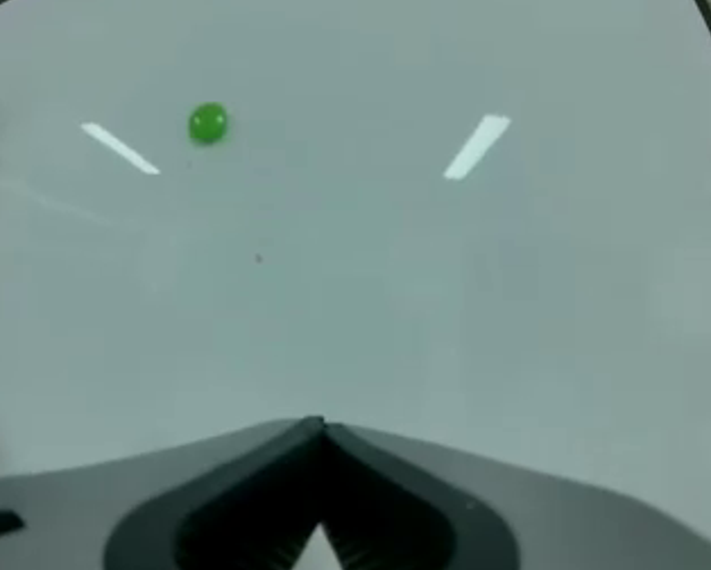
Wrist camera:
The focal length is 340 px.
Can the camera see the magnet right now?
Answer:
Yes
Estimate how far from the lens point (60, 313) is. Report lengths in cm.
Answer:
That's 24cm.
Does point (257, 338) lie beyond 9.5cm of the camera?
Answer:
Yes
